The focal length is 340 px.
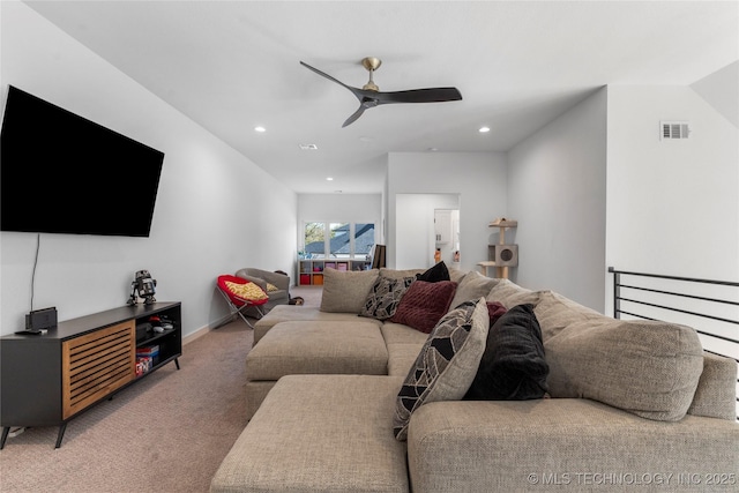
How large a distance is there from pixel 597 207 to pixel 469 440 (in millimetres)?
3207

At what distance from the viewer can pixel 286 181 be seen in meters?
7.86

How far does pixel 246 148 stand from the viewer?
17.0 ft

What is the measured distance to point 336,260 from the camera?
31.3 feet

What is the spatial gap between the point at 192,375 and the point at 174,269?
1236mm

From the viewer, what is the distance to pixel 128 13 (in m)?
2.13

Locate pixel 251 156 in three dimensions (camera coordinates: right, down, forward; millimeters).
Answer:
(-1966, -1496, 5637)

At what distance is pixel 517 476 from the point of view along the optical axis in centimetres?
88

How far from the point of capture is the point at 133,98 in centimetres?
301

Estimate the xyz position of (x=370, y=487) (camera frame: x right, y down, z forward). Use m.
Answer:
(0.00, 0.66, 0.93)

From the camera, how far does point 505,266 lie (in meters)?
5.12

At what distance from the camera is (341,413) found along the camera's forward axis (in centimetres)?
128

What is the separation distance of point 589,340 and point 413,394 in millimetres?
583

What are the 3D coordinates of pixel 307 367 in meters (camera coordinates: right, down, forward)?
(-0.38, 0.74, 2.08)

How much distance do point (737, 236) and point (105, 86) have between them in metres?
5.59

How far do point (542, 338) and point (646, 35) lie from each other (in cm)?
249

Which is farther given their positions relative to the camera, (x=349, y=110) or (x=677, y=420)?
(x=349, y=110)

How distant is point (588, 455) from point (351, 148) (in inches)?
188

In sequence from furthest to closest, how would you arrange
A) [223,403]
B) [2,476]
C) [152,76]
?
[152,76], [223,403], [2,476]

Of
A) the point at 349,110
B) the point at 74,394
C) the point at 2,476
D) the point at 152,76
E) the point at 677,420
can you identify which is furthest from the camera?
the point at 349,110

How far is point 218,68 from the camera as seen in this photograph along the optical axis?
278 cm

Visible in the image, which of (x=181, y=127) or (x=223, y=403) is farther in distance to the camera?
(x=181, y=127)
